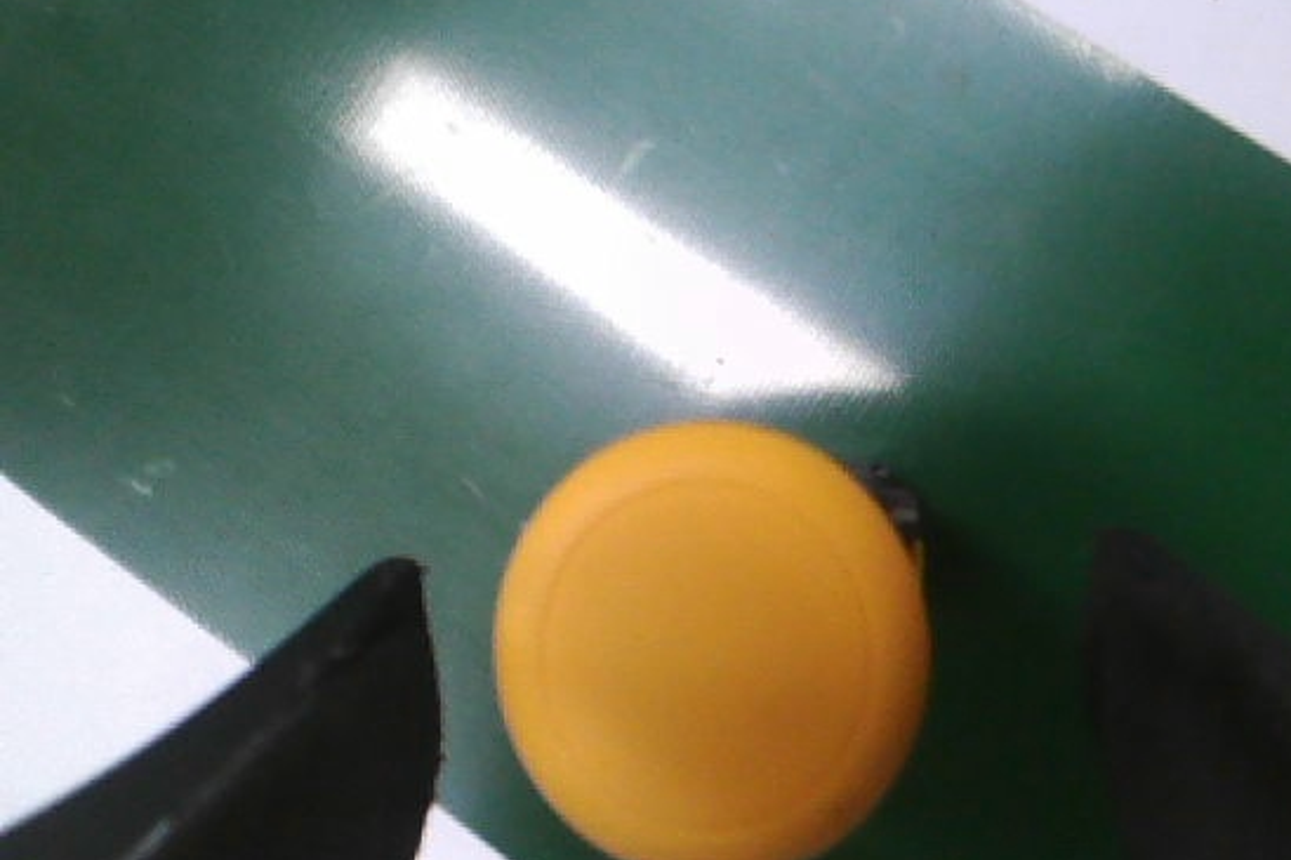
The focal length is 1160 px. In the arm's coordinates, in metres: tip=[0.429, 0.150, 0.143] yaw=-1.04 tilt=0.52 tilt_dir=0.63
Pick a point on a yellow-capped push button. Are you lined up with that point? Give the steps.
Yellow-capped push button: at (714, 651)
Spot straight below the gripper: (775, 637)
Error right in the picture: about -0.005 m
Error up in the picture: about -0.001 m
Picture right, in the arm's axes = (cos(yaw), sin(yaw)) = (cos(-1.04), sin(-1.04)) = (0.506, -0.862)
Picture up, in the arm's axes = (-sin(yaw), cos(yaw)) = (0.862, 0.506)
Move = error right * picture right + error up * picture up = -0.005 * (0.506, -0.862) + (-0.001) * (0.862, 0.506) = (-0.003, 0.004) m
Goal = tip + move = (0.429, 0.150) + (-0.003, 0.004) = (0.426, 0.154) m
Length of the move = sqrt((-0.003)^2 + 0.004^2) = 0.005 m
Lined up (within 0.02 m)? 0.005 < 0.02, so yes
